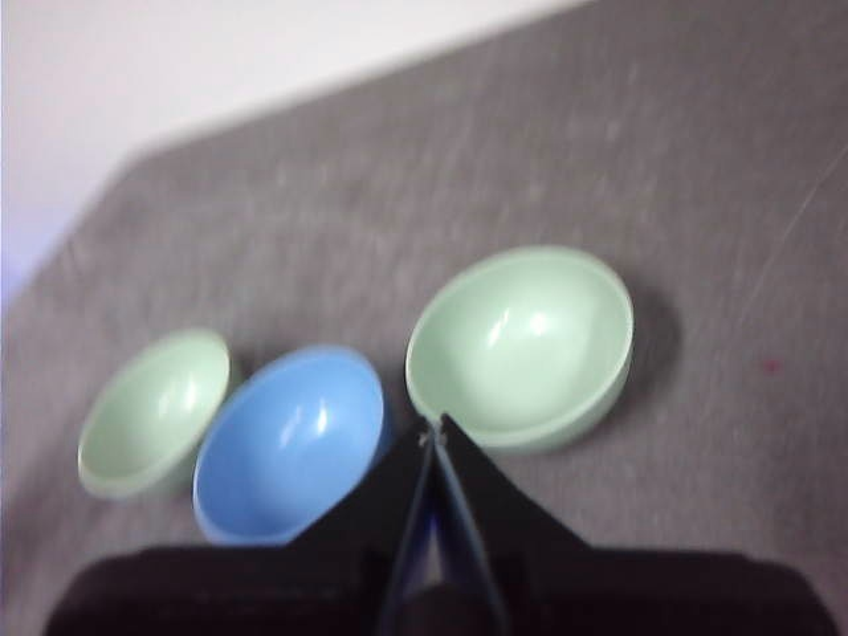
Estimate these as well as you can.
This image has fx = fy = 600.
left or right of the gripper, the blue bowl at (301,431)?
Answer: I'm going with left.
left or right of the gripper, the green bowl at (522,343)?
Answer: For the green bowl at (522,343), it's right.
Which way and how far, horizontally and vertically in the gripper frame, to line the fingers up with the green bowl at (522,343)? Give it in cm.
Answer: Move 6.0 cm right and 9.0 cm down.
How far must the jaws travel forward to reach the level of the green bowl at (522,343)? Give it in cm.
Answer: Around 25.1 cm forward.
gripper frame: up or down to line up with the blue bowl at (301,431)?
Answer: The gripper should go down.
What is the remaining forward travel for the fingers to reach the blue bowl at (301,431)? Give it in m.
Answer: Approximately 0.259 m.
